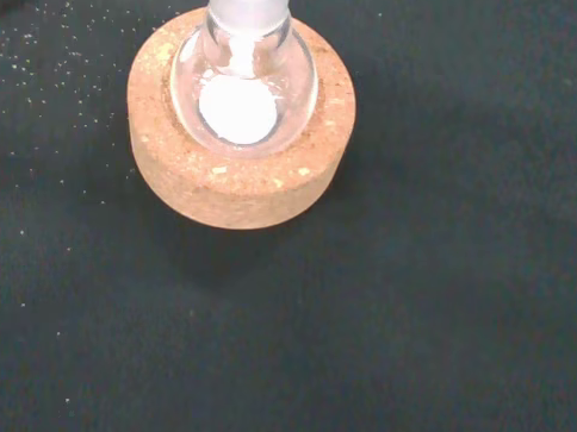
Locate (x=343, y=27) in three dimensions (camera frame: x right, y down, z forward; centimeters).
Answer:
(2.3, -7.9, 30.6)

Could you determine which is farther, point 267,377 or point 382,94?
point 382,94

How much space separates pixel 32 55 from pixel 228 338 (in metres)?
0.133

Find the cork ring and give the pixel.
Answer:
(240, 167)

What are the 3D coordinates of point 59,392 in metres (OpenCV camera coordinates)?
(-0.071, 0.054, 0.225)

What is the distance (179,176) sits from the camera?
9.31 inches

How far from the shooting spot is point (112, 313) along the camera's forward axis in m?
0.238

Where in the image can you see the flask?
(244, 77)

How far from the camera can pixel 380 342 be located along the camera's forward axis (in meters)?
0.248

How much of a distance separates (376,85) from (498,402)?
13.0 centimetres

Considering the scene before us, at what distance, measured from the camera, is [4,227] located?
0.245 meters

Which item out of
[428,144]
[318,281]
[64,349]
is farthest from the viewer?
[428,144]

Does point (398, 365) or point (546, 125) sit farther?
point (546, 125)

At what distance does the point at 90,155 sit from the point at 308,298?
94 millimetres

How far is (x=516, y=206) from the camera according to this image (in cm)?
28.0

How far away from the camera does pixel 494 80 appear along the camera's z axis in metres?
0.305

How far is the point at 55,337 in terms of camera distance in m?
0.232

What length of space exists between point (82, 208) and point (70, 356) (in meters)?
0.052

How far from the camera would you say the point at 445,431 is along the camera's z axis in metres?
0.239
